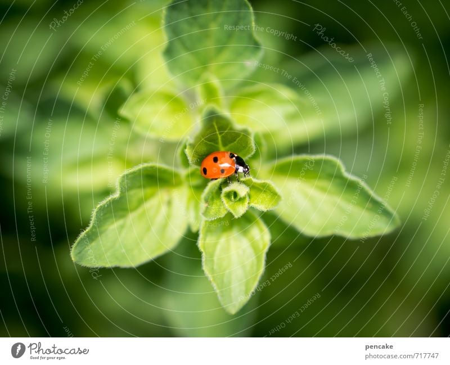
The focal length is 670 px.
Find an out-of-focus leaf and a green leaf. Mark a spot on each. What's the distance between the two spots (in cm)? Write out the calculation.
Out-of-focus leaf: pixel (158, 114), depth ≈ 10.4 cm
Green leaf: pixel (328, 198), depth ≈ 10.3 cm
Offset across the image ≈ 2.9 cm
Depth offset = 10.4 − 10.3 = 0.1 cm
Distance = √(offset across the image² + depth offset²) = √(2.9² + 0.1²) = 2.9 cm
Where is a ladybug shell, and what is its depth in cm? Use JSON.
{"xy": [218, 165], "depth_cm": 9.7}
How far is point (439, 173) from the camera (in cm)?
12.3
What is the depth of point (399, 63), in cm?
11.2
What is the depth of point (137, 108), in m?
0.103
